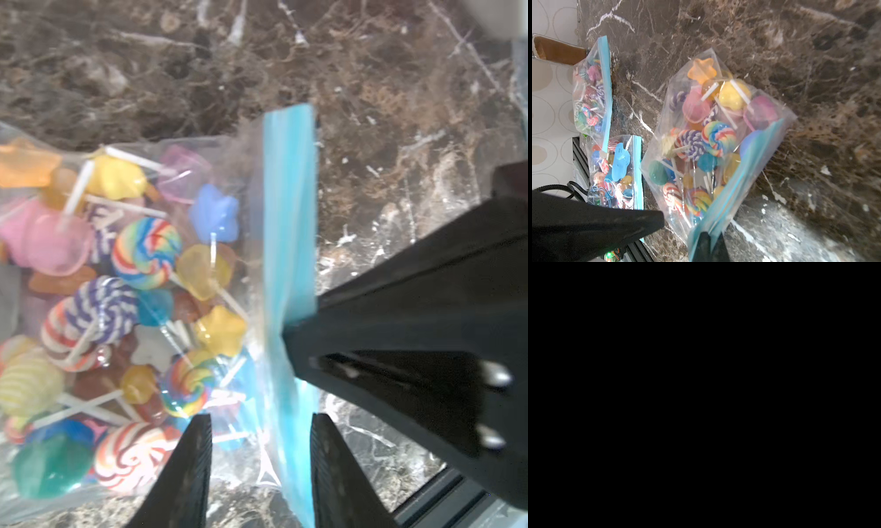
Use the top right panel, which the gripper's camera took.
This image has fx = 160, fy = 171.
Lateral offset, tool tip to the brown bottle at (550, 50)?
Probably 31.0 cm left.

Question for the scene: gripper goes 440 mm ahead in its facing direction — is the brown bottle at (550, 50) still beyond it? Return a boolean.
False

